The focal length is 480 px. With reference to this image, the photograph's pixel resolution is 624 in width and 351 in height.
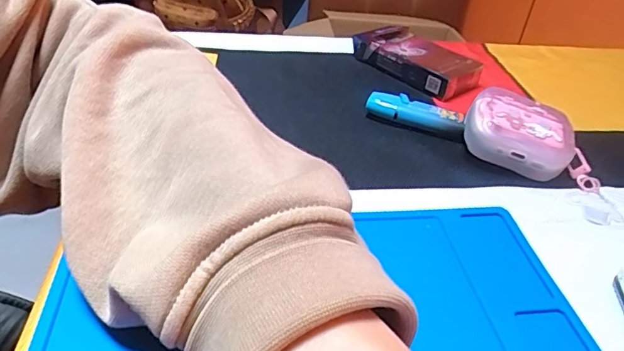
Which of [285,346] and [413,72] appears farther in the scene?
[413,72]

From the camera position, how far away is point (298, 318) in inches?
5.34

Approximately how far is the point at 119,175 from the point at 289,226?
9.9 cm

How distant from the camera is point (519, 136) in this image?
0.290m

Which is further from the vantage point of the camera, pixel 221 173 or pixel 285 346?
pixel 221 173

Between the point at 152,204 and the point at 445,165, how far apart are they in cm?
18.2

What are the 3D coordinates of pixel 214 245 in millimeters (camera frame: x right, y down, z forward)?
(-31, 22, 155)

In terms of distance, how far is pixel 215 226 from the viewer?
0.155m

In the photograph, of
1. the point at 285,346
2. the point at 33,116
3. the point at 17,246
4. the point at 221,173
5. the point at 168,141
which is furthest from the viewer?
the point at 17,246

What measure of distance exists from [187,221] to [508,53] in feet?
1.297

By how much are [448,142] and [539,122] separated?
0.189ft

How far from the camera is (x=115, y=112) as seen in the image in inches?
9.32

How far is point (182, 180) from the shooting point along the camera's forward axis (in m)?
0.201

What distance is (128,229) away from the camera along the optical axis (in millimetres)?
206

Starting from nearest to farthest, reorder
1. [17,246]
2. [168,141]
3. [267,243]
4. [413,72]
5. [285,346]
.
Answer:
[285,346] < [267,243] < [168,141] < [413,72] < [17,246]

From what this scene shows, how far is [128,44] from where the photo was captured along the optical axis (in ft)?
0.839

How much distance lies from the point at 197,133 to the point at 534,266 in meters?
0.172

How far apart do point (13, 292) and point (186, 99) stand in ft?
1.049

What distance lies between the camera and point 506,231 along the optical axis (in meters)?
0.253

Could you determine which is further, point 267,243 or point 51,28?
point 51,28

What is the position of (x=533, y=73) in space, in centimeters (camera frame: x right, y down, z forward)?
(21.2, -9.8, 46.4)

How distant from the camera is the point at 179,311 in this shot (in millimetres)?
149

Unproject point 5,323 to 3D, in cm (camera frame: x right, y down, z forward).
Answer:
(-26.4, 12.8, 41.7)
